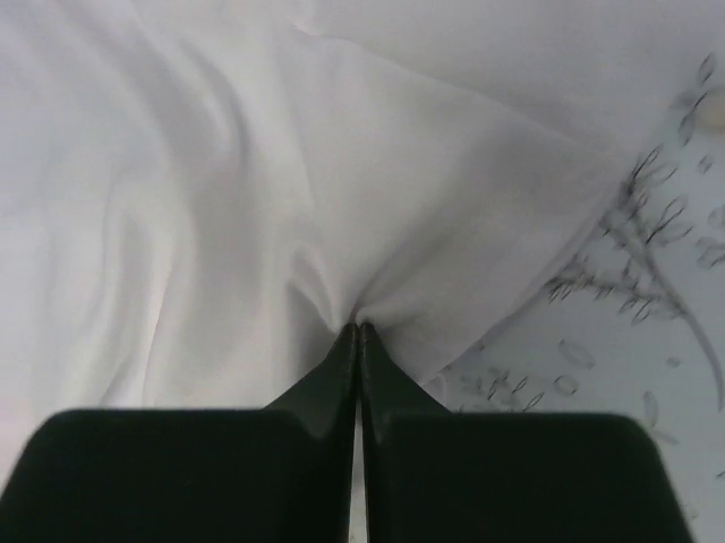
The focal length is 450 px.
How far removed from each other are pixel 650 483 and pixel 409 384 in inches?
2.52

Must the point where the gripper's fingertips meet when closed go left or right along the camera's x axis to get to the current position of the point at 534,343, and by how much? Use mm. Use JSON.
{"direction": "right", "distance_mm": 53}

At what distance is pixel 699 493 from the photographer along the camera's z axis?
0.430 ft

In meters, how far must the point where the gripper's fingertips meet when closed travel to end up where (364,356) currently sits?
0.038

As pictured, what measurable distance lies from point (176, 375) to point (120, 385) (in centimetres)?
4.8

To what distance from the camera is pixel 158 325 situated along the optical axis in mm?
195

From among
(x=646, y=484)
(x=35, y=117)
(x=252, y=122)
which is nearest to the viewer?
(x=646, y=484)

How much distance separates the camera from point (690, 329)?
11.7 cm

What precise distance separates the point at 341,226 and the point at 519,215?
0.055 m

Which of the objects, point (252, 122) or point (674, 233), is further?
point (252, 122)

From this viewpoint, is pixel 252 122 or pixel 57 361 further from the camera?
pixel 57 361

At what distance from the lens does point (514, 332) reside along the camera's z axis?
13.6cm

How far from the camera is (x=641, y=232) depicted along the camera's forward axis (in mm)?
114

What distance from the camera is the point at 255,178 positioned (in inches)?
6.17

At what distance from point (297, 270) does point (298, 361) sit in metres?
0.036

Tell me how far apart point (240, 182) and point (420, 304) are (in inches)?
3.06

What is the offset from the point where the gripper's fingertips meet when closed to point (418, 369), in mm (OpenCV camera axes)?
(20, 12, 2)

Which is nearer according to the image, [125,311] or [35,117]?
[35,117]

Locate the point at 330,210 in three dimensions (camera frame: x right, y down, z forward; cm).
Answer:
(-1.1, -2.1, 14.5)

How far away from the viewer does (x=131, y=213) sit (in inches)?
7.29

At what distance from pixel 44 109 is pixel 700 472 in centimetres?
26.4

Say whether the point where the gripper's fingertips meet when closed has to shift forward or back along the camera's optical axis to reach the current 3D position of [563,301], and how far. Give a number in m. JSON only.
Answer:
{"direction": "back", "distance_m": 0.022}

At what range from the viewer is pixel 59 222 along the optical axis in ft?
0.668

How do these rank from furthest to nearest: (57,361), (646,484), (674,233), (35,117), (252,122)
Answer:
(57,361)
(35,117)
(252,122)
(674,233)
(646,484)

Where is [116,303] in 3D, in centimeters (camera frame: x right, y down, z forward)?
(-11.6, 1.3, 20.8)

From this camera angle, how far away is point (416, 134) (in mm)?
128

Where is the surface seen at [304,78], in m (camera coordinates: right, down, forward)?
(-0.018, -0.062, 0.138)
